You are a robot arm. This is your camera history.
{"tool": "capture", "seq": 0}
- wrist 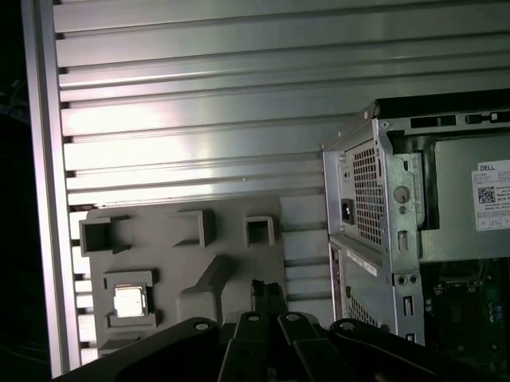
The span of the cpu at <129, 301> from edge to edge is 35 millimeters.
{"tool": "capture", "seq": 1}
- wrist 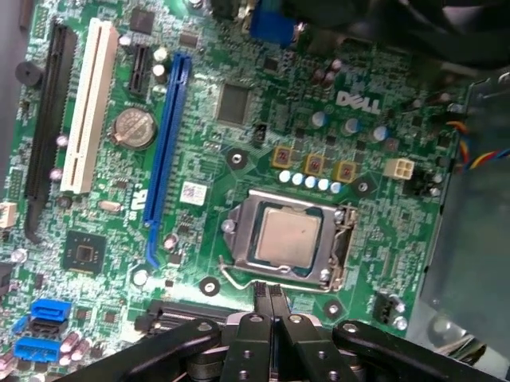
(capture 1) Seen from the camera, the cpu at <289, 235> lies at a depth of 178 millimeters.
